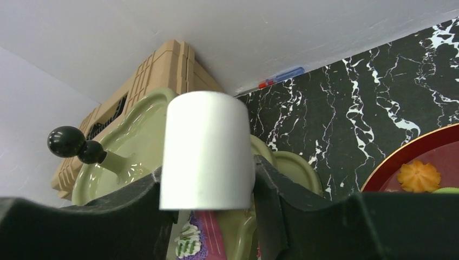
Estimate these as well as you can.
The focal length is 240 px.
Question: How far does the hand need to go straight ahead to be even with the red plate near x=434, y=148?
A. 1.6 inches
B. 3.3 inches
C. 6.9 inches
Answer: B

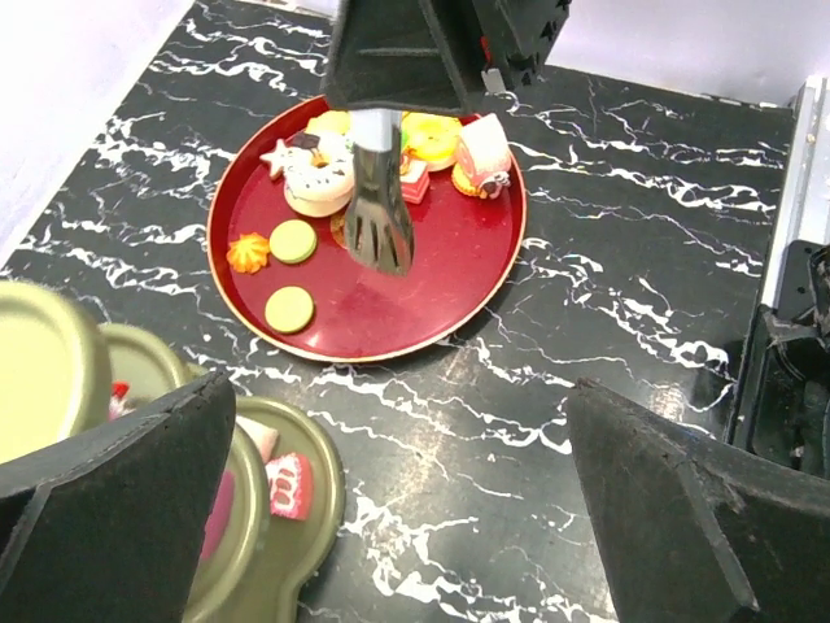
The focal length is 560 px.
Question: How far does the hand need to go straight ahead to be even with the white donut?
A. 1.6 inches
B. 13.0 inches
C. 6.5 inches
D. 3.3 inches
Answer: B

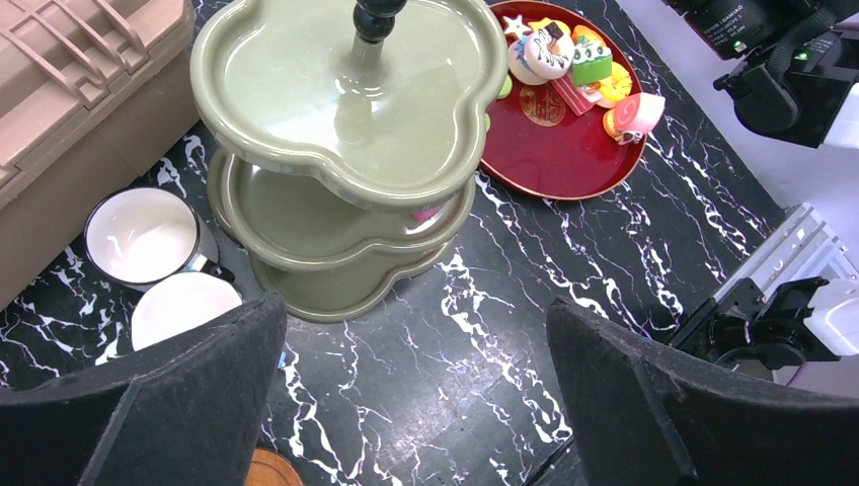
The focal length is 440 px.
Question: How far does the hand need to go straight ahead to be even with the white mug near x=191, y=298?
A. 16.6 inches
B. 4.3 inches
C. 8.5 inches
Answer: B

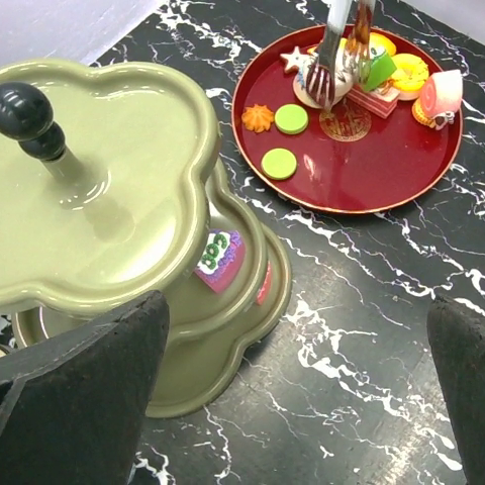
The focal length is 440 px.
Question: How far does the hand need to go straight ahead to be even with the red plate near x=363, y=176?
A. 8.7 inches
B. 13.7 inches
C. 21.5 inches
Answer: B

